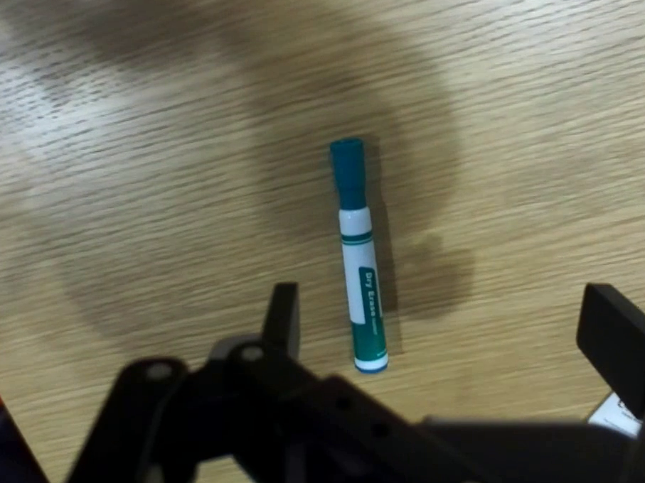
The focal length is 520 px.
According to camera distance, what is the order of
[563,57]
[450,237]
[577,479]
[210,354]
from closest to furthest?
[577,479]
[563,57]
[450,237]
[210,354]

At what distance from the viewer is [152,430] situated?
0.300 ft

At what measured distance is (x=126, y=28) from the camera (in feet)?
0.88

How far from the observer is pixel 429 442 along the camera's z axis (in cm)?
7.9

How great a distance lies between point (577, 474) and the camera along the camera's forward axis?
8.2 cm

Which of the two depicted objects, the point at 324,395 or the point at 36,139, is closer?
the point at 324,395

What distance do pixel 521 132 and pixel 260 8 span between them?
0.480 feet

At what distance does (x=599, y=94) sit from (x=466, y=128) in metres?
0.07

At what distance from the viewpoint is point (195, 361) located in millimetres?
332

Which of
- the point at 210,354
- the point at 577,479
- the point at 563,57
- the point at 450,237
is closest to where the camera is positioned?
the point at 577,479

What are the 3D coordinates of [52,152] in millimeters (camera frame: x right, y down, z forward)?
(-149, -49, 294)

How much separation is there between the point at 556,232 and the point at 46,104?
28.5cm

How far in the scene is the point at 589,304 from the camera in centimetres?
15.2

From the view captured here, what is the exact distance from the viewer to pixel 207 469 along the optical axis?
0.37m

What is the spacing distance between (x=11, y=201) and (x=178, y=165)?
4.01 inches

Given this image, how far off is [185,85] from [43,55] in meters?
0.07

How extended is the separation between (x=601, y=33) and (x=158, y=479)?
269mm

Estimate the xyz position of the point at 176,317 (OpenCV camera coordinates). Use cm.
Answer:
(-8.9, 4.6, 32.2)

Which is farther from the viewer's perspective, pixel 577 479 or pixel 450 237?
pixel 450 237

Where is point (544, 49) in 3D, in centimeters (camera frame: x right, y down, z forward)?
(10.9, -9.5, 25.4)

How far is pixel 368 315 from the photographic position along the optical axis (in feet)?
0.96

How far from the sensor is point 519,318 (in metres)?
0.31
